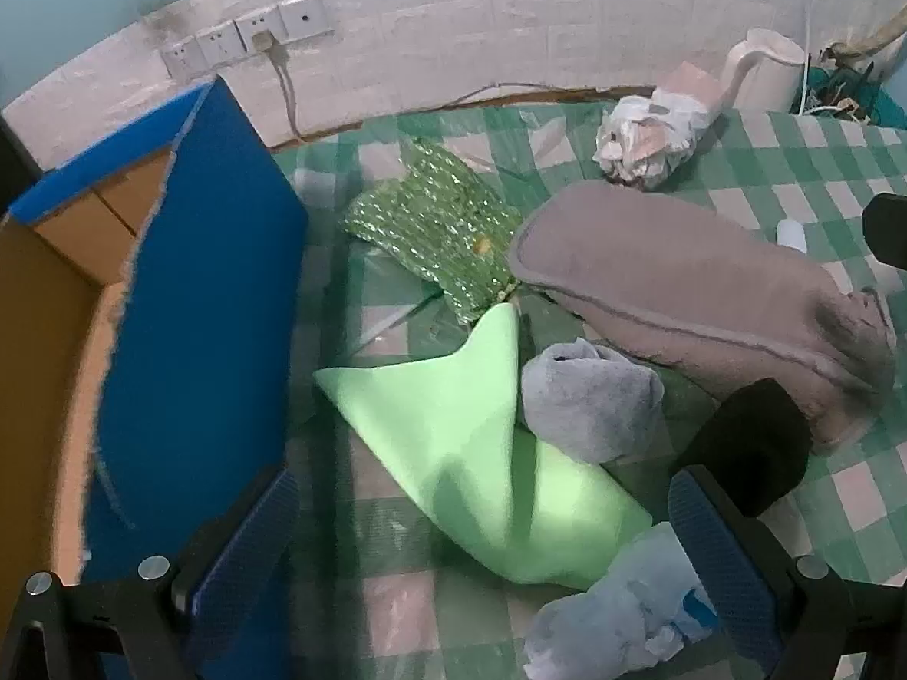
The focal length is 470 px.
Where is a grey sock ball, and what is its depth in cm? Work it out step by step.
Position in the image: (589, 401)
Edges: (523, 369), (653, 434)
Size in pixels = sqrt((653 - 523)^2 + (434 - 369)^2) = 145 px
True size: about 6.0 cm
Depth = focal length * true size / size in pixels = 470 * 6.0 / 145 = 19.4 cm
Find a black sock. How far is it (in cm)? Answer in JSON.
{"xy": [754, 443], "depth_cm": 17.0}
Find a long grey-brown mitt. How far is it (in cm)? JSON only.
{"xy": [685, 285], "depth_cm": 20.9}
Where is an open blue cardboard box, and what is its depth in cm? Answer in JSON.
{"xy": [179, 308], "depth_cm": 14.4}
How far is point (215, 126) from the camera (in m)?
0.17
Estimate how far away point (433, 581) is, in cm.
17.4
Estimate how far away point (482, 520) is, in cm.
16.9
